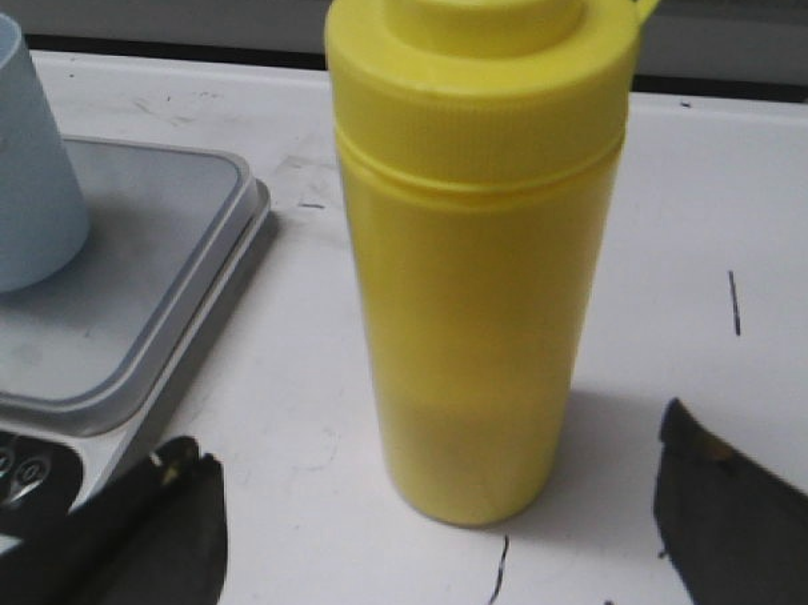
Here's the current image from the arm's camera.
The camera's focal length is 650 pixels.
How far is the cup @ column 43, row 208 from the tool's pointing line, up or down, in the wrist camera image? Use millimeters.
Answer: up by 16 mm
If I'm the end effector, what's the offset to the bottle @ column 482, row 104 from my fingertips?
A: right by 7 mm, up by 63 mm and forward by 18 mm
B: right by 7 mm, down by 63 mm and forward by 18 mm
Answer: A: right by 7 mm, up by 63 mm and forward by 18 mm
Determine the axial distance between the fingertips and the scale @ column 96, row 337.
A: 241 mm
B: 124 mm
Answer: B: 124 mm
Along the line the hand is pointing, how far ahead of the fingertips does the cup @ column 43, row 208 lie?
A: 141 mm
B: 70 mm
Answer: A: 141 mm
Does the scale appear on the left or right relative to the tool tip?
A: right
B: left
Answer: B: left
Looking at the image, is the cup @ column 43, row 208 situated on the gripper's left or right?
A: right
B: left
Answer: B: left
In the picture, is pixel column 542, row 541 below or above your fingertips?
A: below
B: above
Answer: A: below
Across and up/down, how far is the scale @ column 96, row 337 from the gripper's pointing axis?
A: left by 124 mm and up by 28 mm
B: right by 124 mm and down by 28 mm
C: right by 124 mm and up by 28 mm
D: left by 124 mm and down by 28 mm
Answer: D: left by 124 mm and down by 28 mm
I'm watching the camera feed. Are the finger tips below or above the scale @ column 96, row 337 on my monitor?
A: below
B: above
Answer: A: below
